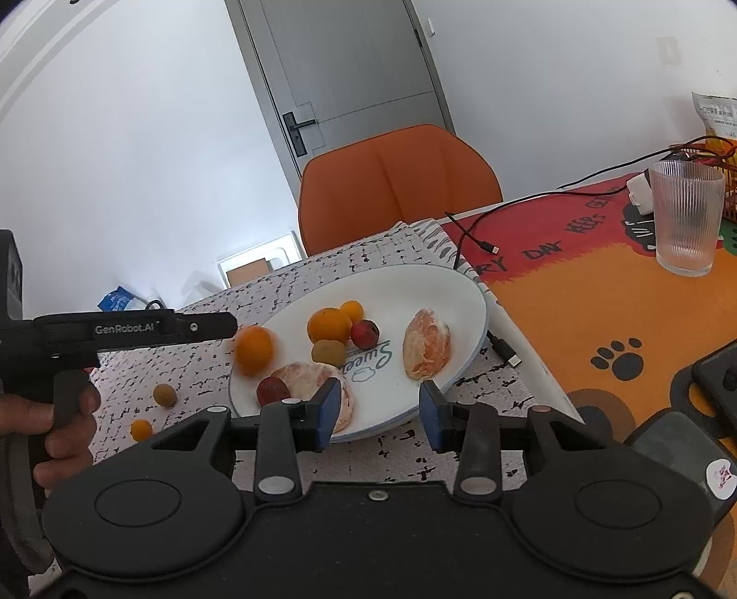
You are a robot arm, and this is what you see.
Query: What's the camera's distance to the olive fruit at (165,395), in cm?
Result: The estimated depth of the olive fruit at (165,395) from the camera is 30.3 cm.
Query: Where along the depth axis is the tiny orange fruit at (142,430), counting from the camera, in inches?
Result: Relative to the camera, the tiny orange fruit at (142,430) sits at a depth of 10.2 in.
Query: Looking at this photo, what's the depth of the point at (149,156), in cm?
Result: From the viewpoint of this photo, the point at (149,156) is 143.8 cm away.
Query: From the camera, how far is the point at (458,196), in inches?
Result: The point at (458,196) is at a depth of 30.6 in.
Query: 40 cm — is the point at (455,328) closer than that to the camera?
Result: Yes
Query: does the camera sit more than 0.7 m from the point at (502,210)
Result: No
